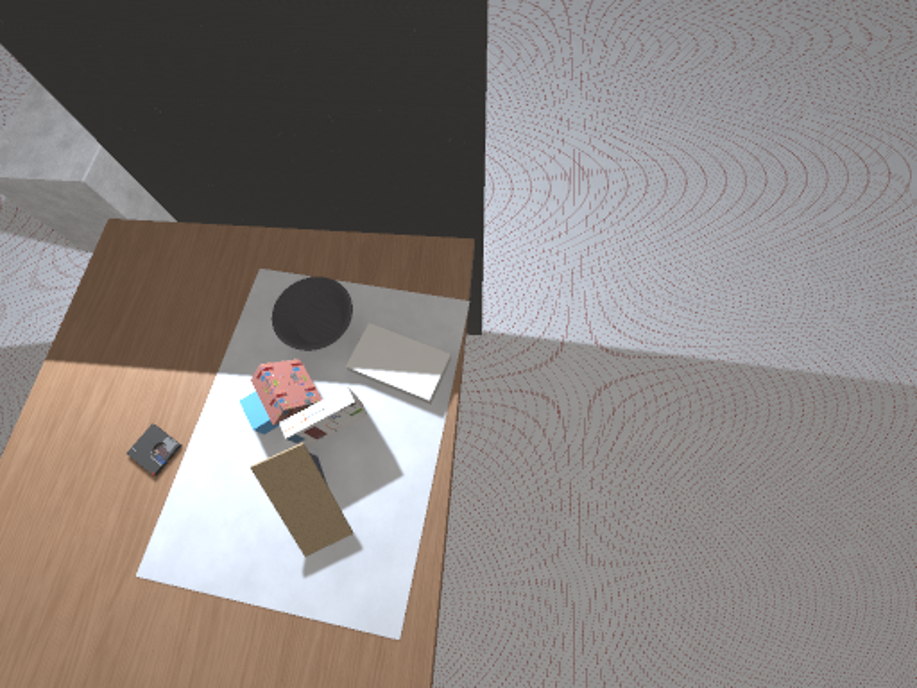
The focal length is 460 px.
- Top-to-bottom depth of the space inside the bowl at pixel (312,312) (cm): 3.7
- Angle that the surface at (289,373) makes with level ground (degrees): 46
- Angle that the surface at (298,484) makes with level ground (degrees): 39
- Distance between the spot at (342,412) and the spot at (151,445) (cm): 34.2
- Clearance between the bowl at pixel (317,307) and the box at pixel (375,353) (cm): 2.7
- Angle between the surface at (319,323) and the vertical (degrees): 90
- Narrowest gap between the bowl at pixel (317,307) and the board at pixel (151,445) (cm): 23.6
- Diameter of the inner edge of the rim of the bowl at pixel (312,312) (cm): 13.5
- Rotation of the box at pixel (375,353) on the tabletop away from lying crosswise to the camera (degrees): 23
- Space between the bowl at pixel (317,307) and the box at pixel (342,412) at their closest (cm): 10.1
